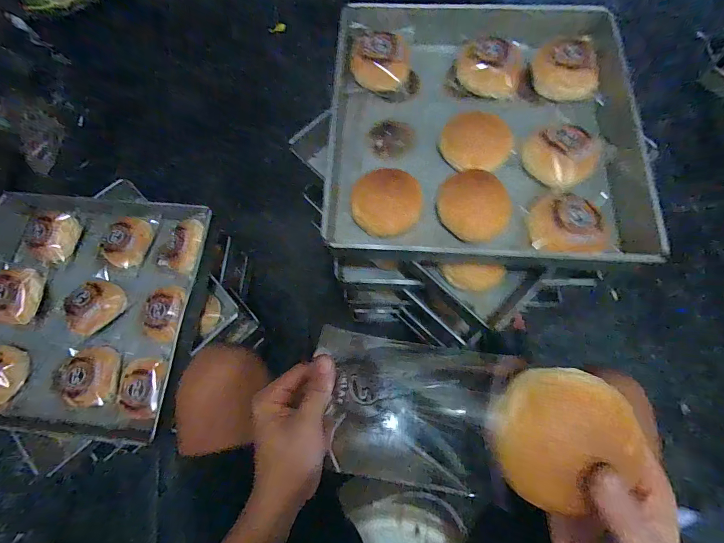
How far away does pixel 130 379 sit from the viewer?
569mm

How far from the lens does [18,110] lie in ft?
3.47

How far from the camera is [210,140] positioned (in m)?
1.09

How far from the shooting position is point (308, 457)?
0.951 feet

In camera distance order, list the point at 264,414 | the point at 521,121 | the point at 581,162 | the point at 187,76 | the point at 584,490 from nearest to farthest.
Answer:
the point at 584,490
the point at 264,414
the point at 581,162
the point at 521,121
the point at 187,76

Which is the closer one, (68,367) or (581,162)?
(581,162)

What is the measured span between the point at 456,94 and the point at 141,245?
24.49 inches

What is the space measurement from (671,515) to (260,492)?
29.7 cm

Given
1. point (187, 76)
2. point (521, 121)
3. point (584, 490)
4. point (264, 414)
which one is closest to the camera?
point (584, 490)

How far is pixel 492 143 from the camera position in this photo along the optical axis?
485 mm

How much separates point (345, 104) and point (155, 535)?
105.6cm

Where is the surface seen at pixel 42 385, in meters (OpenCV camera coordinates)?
(-0.565, 0.202, 0.607)

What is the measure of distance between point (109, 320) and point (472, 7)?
0.82 metres

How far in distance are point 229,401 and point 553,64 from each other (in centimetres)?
67.3

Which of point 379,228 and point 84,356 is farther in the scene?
point 84,356

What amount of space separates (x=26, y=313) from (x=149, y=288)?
0.21 m

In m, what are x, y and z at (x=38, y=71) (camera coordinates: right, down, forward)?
(-1.038, -0.641, 1.099)

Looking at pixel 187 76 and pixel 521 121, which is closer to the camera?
pixel 521 121

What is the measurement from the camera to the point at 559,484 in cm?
21.3

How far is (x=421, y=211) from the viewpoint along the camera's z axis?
48.1cm

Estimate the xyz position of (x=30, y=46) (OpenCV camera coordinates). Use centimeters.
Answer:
(-103.5, -70.5, 107.1)

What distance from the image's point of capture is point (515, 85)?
52.6 cm

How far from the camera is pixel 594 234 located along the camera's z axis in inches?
17.05
